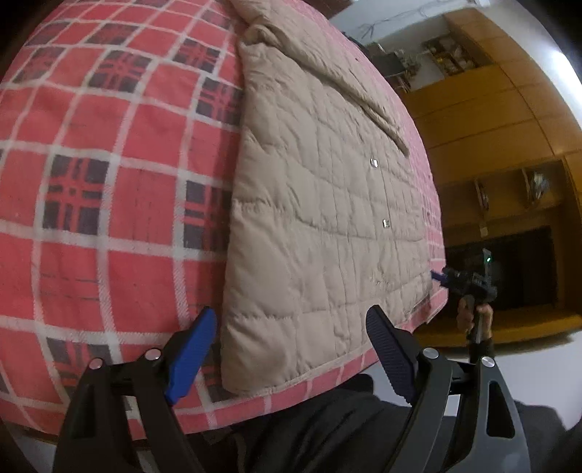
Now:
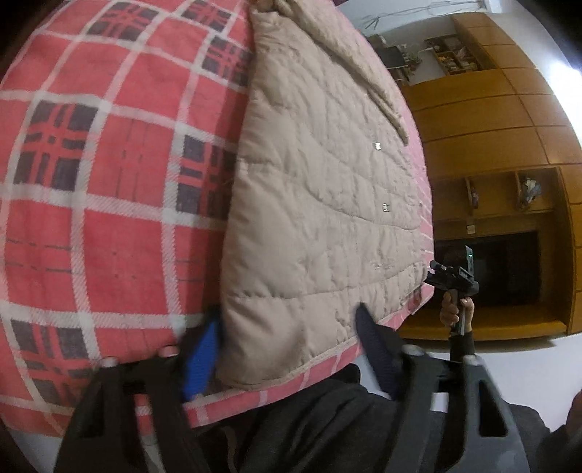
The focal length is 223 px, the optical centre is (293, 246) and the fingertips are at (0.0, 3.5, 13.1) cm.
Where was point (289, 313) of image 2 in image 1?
[283, 331]
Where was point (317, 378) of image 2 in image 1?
[322, 388]
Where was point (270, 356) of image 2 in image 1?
[267, 367]
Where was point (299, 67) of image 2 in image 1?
[287, 100]
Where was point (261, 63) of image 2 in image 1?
[250, 102]
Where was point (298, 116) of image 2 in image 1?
[287, 152]
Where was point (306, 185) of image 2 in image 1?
[297, 215]
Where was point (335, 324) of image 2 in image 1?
[334, 338]
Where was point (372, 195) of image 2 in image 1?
[370, 213]
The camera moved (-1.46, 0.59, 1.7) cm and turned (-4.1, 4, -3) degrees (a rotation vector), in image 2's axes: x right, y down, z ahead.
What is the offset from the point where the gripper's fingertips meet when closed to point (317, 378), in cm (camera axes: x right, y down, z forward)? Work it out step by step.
In image 1: (322, 388)
Lens distortion: large, but it has little effect on this depth
Corrected for the turn = (322, 388) rotated by (4.1, -4, 3) degrees = (299, 367)
Parallax in x = 299 - 317 = -18 px
Pixels from centre = 299 - 293 = 6 px
Depth = (focal length × move right - pixels from centre × move ahead) / parallax = (223 × (-1.46) - 6 × 1.7) / (-18) = (-325.58 - 10.2) / (-18) = -335.78 / (-18) = 18.7 cm
Right of the camera ≈ 2.3 cm
Down from the camera ≈ 12.8 cm
Offset = (right, down, depth) - fingertips = (2.3, 12.8, 18.7) - (0.0, 3.5, 13.1) = (2.3, 9.3, 5.6) cm
Between the fingers? no
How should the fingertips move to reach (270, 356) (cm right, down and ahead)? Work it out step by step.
In image 1: (267, 367)
Lens distortion: large, but it has little effect on this depth
Corrected for the turn = (267, 367) rotated by (4.1, -4, 3) degrees = (246, 346)
Parallax in x = 246 - 270 = -24 px
Pixels from centre = 246 - 293 = -47 px
Depth = (focal length × move right - pixels from centre × move ahead) / parallax = (223 × (-1.46) - (-47) × 1.7) / (-24) = (-325.58 - (-79.9)) / (-24) = -245.68 / (-24) = 10.2 cm
Right of the camera ≈ -1.2 cm
Down from the camera ≈ 5.5 cm
Offset = (right, down, depth) - fingertips = (-1.2, 5.5, 10.2) - (0.0, 3.5, 13.1) = (-1.2, 2.0, -2.9) cm
Between the fingers? maybe
